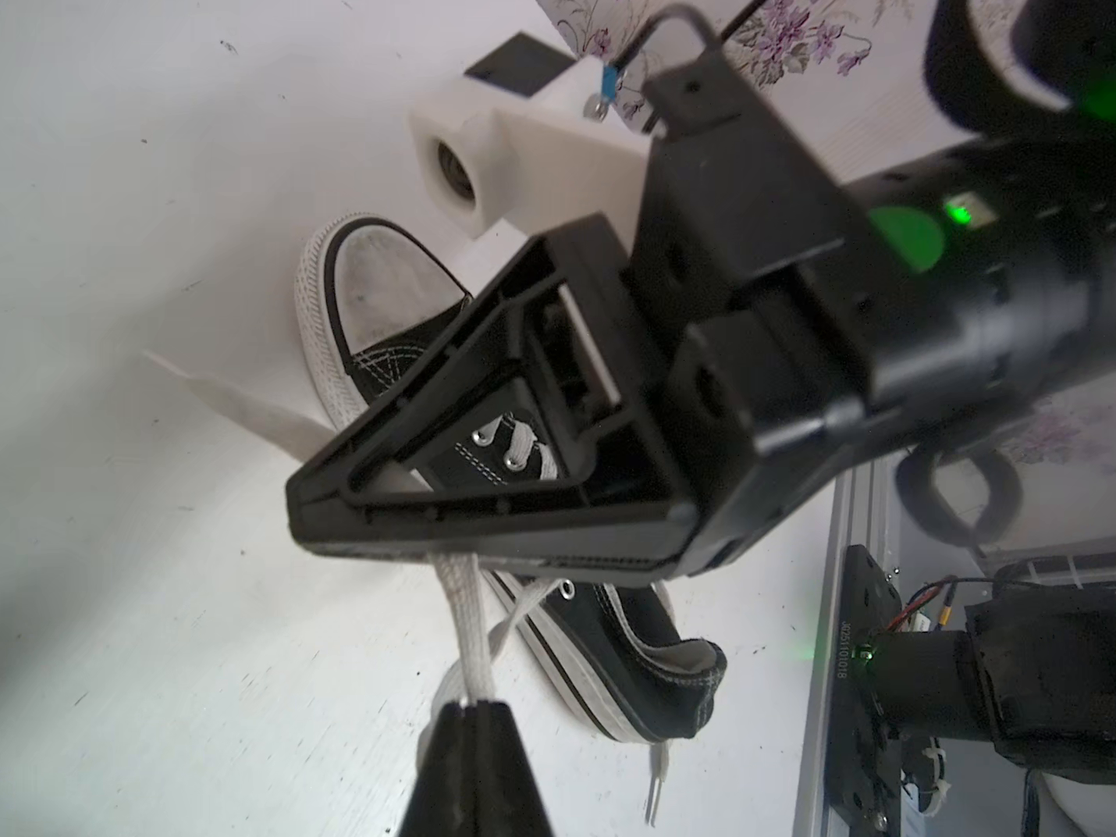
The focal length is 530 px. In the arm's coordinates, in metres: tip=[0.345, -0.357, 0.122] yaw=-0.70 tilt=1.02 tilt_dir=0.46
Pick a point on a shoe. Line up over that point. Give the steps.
Shoe: at (623, 642)
Spot straight below the gripper: (306, 707)
Gap right in the picture ≈ 0.123 m
Gap up in the picture ≈ 0.021 m
Picture right, in the arm's axes = (cos(yaw), sin(yaw)) = (cos(-0.70), sin(-0.70)) = (0.765, -0.644)
Picture up, in the arm's axes = (-sin(yaw), cos(yaw)) = (0.644, 0.765)
Move = gap right × picture right + gap up × picture up = 0.123 × (0.765, -0.644) + 0.021 × (0.644, 0.765) = (0.108, -0.063) m
New position = tip + move = (0.345, -0.357) + (0.108, -0.063) = (0.453, -0.420) m
Distance to move = √(0.108² + (-0.063)²) = 0.125 m
Already lined up (within 0.02 m)? 0.125 ≥ 0.02, so no
